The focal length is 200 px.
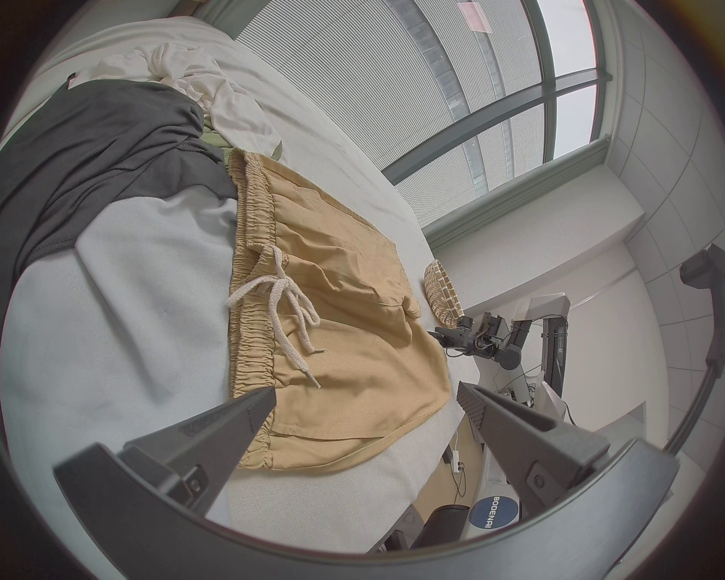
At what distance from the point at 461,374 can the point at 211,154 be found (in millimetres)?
862

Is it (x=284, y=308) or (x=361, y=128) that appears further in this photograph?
(x=361, y=128)

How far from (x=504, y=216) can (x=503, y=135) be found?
92.9cm

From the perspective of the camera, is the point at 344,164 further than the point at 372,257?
Yes

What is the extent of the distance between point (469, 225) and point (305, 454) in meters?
2.215

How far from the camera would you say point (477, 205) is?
159.2cm

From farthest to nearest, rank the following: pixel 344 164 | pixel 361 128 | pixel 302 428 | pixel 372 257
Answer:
1. pixel 361 128
2. pixel 344 164
3. pixel 372 257
4. pixel 302 428

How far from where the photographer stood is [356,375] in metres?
0.226

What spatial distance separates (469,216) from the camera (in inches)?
67.41

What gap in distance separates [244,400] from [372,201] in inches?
26.17

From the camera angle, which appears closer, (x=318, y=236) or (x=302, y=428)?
(x=302, y=428)

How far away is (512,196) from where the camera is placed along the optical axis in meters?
1.510

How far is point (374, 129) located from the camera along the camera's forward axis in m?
1.069

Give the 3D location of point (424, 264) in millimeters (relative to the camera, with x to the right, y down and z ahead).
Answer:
(297, -124, 889)

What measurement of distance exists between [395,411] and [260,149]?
1.469ft

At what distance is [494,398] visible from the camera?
0.067 m

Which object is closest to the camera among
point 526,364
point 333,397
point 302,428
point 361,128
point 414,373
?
point 302,428

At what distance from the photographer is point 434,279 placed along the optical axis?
24.29 inches

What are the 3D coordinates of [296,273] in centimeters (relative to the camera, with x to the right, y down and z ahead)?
(-6.4, -1.6, 18.5)

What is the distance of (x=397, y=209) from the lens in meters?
0.945

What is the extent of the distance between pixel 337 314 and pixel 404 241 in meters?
0.587

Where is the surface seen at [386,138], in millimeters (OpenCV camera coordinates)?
(172, -1055, 1142)

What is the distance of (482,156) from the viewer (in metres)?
1.242
